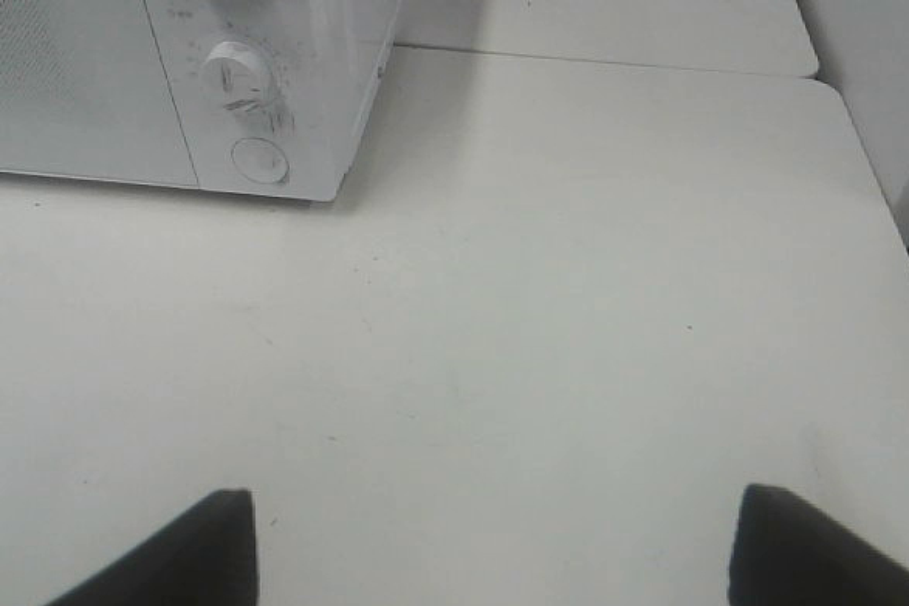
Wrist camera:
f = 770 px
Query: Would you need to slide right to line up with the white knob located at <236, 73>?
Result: nope
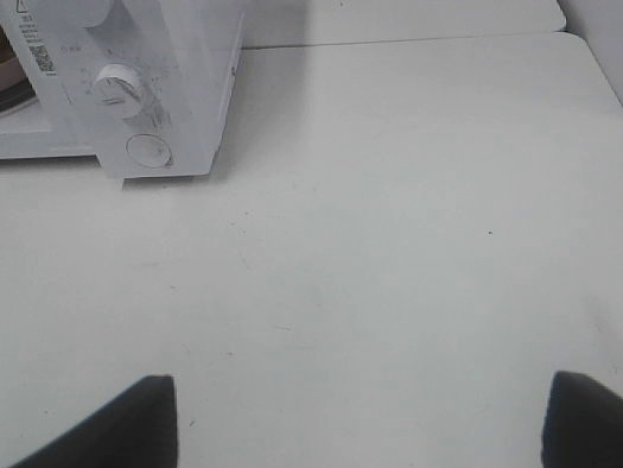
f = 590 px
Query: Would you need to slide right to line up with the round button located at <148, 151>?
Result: nope
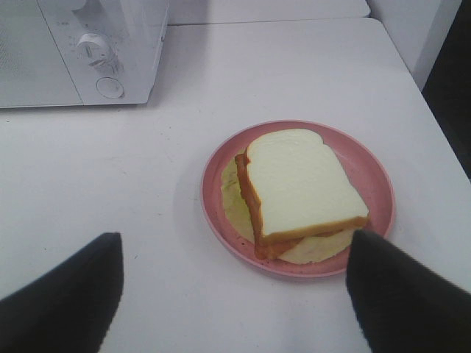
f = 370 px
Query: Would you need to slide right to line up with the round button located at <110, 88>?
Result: nope
